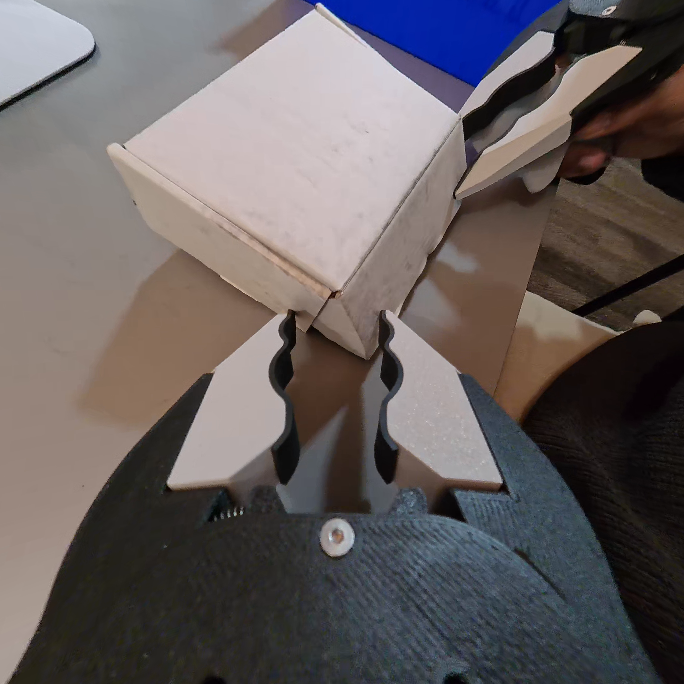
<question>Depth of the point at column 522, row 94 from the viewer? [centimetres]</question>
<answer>Roughly 19.4 centimetres from the viewpoint.</answer>
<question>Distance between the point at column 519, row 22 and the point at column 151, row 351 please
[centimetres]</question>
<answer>~37.6 centimetres</answer>
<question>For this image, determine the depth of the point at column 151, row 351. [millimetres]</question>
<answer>I'd say 156 millimetres.</answer>
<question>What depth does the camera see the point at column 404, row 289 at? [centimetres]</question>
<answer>That's 17.3 centimetres.</answer>
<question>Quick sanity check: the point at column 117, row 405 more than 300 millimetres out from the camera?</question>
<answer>No</answer>
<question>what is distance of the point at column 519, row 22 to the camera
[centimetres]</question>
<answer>About 23.6 centimetres.</answer>
